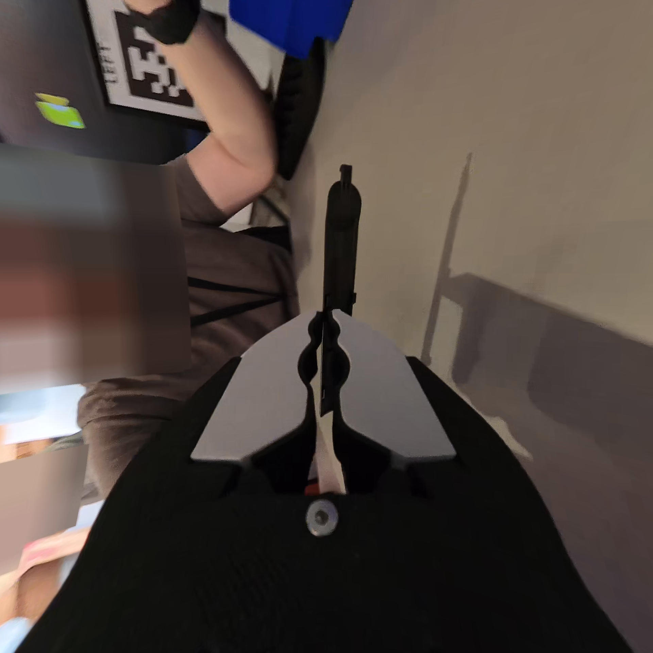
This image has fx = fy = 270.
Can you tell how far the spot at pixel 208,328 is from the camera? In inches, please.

16.7 inches

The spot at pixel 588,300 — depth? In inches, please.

4.1 inches

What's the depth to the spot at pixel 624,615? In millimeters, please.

98 millimeters

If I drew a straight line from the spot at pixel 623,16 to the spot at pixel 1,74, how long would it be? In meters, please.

2.015 meters

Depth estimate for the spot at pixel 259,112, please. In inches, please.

13.5 inches

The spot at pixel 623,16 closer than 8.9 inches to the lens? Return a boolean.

true

